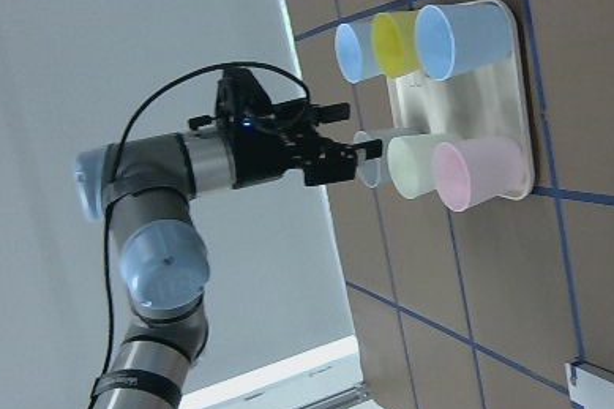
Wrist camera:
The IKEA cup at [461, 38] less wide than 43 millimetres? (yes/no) no
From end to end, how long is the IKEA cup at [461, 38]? 100 millimetres
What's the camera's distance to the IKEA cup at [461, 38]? 721 millimetres
